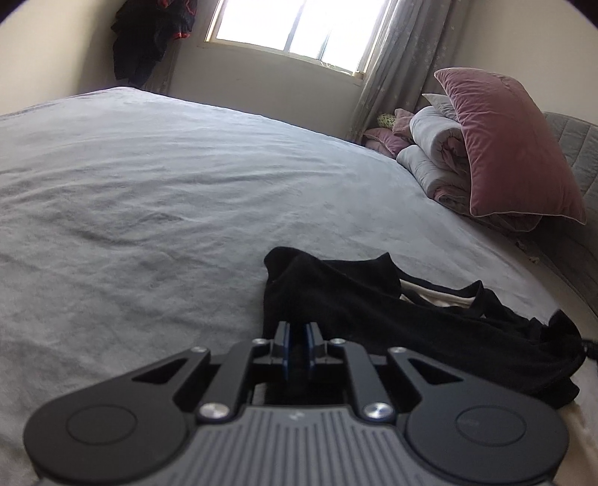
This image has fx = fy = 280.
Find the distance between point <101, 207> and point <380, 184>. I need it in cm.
60.3 centimetres
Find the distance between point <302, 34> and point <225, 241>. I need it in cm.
240.0 centimetres
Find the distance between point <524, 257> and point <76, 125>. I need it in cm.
122.9 centimetres
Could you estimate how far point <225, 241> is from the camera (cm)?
23.9 centimetres
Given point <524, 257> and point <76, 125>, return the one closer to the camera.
point <76, 125>
